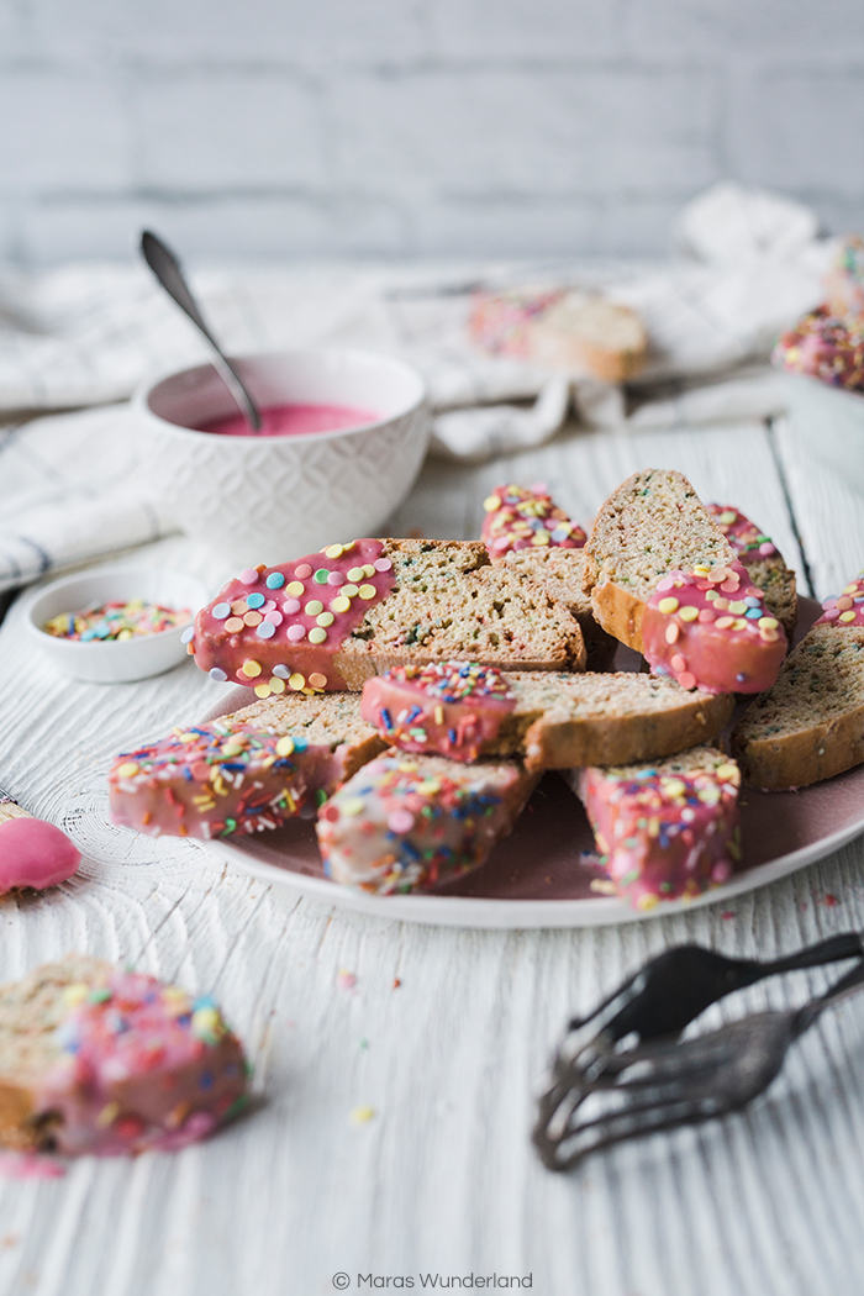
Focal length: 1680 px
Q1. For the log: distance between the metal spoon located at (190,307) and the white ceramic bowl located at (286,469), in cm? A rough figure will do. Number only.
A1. 9

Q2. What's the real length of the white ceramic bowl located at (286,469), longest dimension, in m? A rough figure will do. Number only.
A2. 0.09

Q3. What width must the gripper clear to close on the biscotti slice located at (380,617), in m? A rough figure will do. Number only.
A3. 0.03

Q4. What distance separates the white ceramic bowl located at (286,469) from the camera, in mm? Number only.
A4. 542

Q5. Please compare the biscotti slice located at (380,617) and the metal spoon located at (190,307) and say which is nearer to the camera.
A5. biscotti slice

